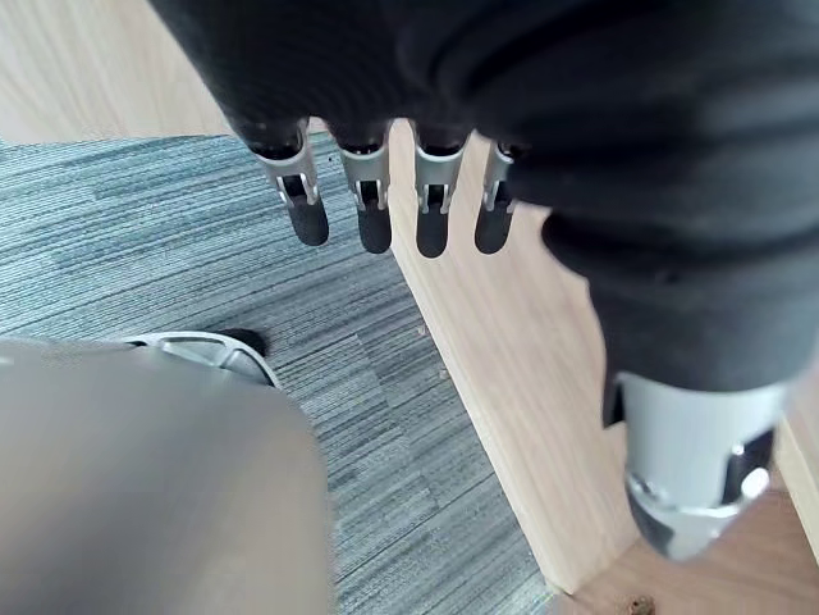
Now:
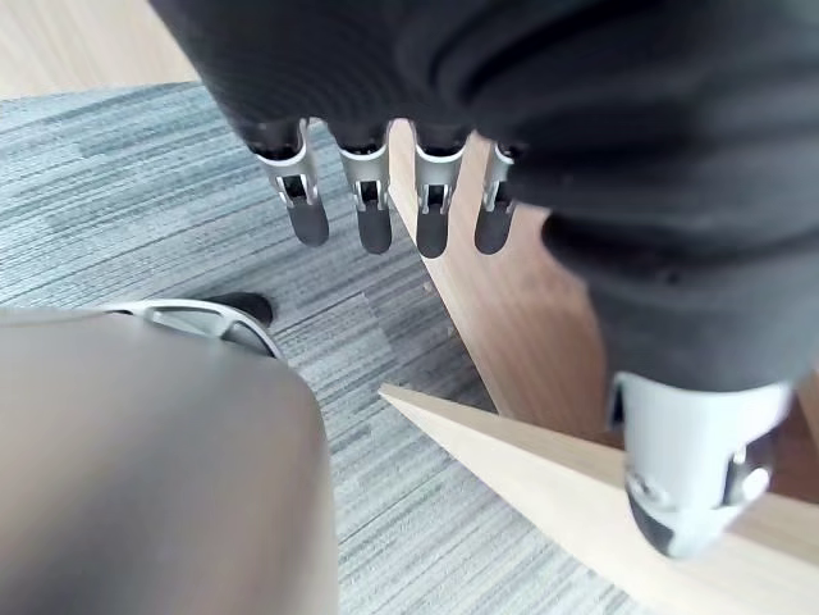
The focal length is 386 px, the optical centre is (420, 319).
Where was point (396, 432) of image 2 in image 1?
[383, 477]
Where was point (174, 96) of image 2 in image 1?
[189, 147]
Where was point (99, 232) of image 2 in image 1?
[102, 270]
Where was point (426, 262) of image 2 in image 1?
[419, 305]
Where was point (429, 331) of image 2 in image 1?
[420, 374]
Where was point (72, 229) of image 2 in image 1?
[77, 266]
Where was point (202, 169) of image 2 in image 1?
[209, 214]
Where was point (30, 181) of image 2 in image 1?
[41, 219]
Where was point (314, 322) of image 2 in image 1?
[305, 362]
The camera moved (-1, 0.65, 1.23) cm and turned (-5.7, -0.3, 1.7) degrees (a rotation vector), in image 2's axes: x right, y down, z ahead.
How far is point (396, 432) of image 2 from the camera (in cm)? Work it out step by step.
Same point in image 1: (383, 477)
Lens distortion: small
With the camera's turn undone = (383, 477) rotated by (5.7, 0.3, -1.7) degrees = (390, 435)
Parallax in x = 390 - 396 = -6 px, too small to triangulate
Estimated depth: about 61.0 cm
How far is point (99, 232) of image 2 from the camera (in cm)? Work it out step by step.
Same point in image 1: (102, 270)
Lens distortion: small
With the camera's turn undone = (102, 270) rotated by (5.7, 0.3, -1.7) degrees = (98, 240)
Parallax in y = 240 - 232 = 8 px, too small to triangulate
Estimated depth: about 49.8 cm
